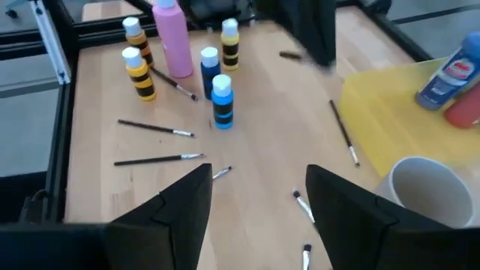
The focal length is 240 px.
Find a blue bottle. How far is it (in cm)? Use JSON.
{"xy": [222, 93], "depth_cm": 36.0}
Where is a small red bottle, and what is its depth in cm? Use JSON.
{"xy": [462, 113], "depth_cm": 42.1}
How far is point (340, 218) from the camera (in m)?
0.077
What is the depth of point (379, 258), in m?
0.060
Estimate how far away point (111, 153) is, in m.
0.397
